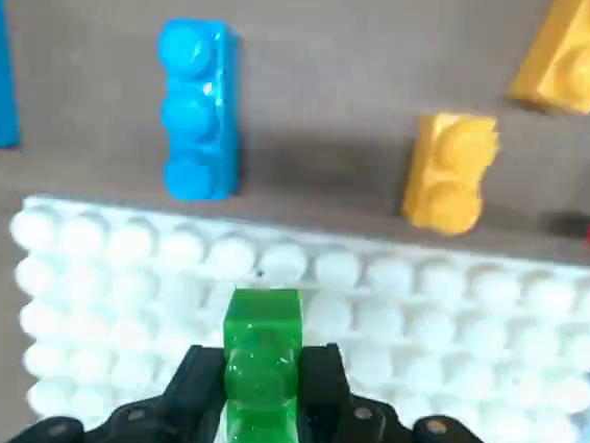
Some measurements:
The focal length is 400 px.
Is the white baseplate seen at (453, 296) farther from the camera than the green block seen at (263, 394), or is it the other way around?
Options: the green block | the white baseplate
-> the white baseplate
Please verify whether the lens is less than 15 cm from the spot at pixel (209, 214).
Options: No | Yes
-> No
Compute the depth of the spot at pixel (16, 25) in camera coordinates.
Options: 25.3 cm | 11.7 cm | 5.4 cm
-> 25.3 cm
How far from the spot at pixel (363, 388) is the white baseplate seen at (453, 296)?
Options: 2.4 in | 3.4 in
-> 3.4 in
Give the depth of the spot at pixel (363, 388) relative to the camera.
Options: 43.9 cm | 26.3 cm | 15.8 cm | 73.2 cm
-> 26.3 cm
